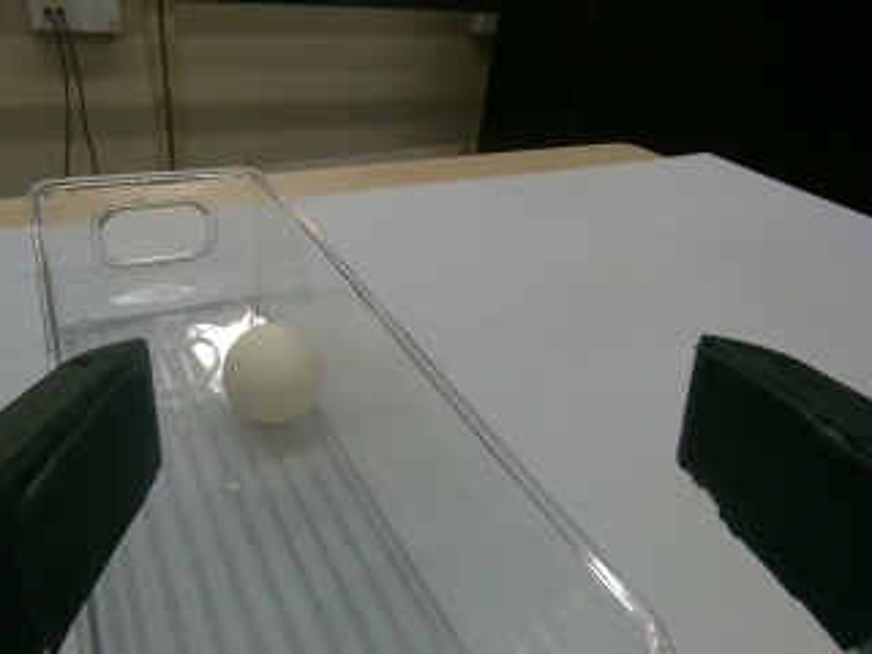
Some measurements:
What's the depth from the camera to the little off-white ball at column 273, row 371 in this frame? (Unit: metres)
about 0.240 metres
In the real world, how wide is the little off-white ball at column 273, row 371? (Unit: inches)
about 1.5 inches
